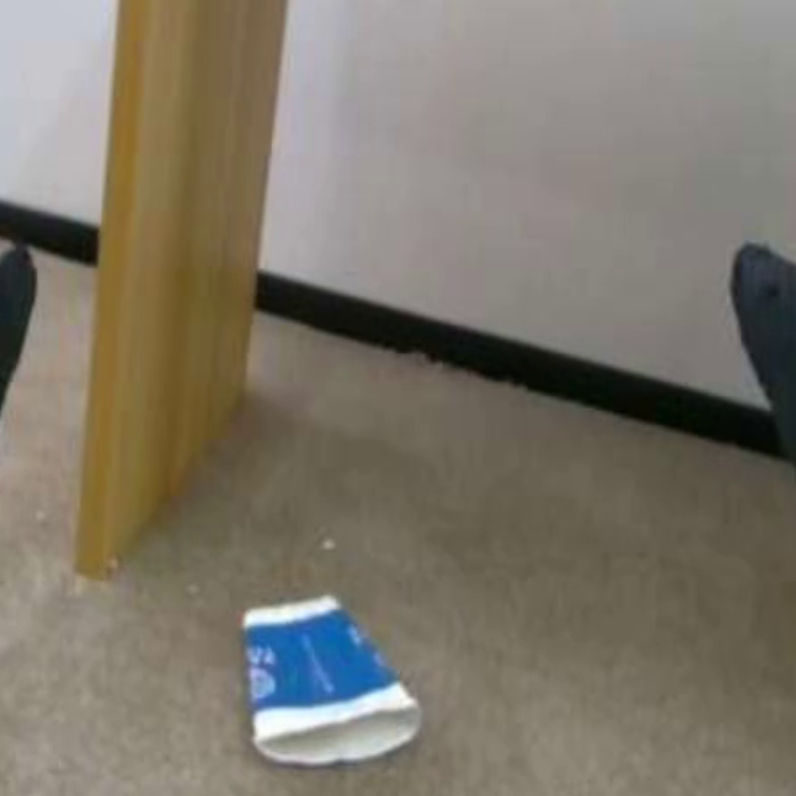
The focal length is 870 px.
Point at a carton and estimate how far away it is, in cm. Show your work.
Position in the image: (327, 704)
Endpoints: (322, 598), (339, 762)
Size in pixels = √((339 - 322)² + (762 - 598)²) = 165 px
Physical size ≈ 11.3 cm
Distance from the camera = focal length × physical size / size in pixels = 870 × 11.3 / 165 = 59.6 cm
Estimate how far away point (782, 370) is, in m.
0.111
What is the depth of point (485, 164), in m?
1.207
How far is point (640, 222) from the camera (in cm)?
117.3
